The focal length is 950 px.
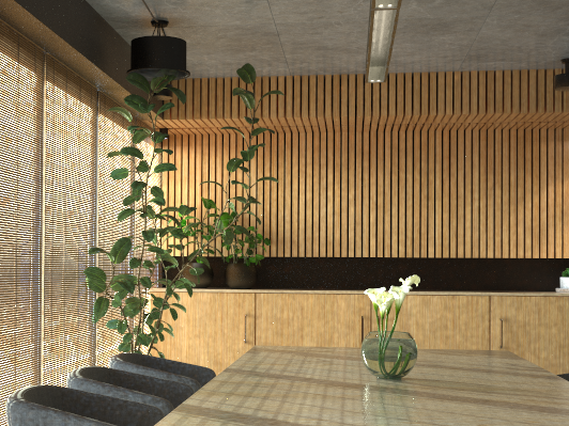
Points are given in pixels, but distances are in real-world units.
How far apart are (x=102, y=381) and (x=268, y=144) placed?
6.01 metres

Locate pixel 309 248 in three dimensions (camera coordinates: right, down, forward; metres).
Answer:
(0.28, 0.41, 10.89)

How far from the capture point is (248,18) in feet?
25.0

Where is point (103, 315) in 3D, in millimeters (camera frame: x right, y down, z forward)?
(-1513, 858, 7805)

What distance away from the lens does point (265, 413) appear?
3.72m

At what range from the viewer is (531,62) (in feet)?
30.8

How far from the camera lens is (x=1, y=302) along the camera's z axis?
232 inches

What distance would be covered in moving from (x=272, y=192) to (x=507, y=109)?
2770 mm

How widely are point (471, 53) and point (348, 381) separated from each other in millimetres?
4954

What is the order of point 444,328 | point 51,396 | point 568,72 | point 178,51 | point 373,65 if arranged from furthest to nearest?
point 444,328 > point 568,72 > point 178,51 > point 373,65 > point 51,396

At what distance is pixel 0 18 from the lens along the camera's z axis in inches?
232

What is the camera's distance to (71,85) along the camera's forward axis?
24.5 feet

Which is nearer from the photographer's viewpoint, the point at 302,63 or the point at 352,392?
the point at 352,392

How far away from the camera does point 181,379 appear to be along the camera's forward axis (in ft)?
18.6

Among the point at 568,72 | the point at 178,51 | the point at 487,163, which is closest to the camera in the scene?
the point at 178,51

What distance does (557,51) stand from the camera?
896 cm

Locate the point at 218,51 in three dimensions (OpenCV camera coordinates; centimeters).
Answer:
(-61, -148, 876)

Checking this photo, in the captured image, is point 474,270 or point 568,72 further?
point 474,270

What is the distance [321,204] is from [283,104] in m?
1.53

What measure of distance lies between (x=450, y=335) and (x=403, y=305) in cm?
57

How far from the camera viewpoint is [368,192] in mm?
10887

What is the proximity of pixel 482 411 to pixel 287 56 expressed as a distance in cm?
562

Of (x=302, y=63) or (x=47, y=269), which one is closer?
(x=47, y=269)
